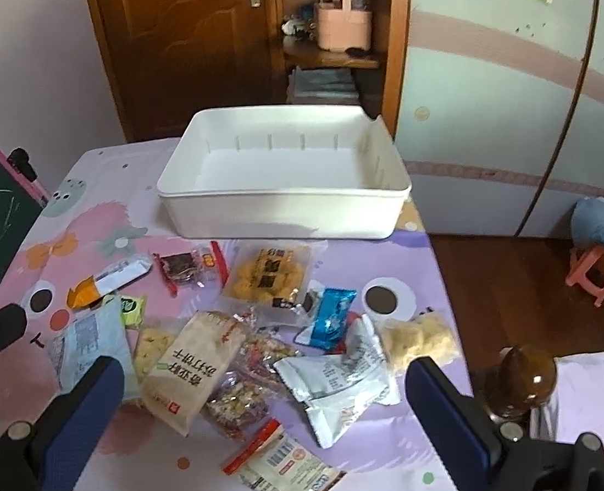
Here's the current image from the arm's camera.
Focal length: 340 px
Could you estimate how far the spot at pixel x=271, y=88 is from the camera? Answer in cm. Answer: Depth: 154.0 cm.
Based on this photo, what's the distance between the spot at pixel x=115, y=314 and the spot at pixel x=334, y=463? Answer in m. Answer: Around 0.272 m, point to point.
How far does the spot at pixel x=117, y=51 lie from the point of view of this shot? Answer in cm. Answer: Roughly 130.7 cm.
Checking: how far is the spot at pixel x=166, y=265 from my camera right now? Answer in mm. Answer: Estimated at 386 mm.
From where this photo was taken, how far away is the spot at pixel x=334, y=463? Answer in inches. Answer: That's 10.2 in.
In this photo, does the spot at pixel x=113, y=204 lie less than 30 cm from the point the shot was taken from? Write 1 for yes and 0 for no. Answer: 0
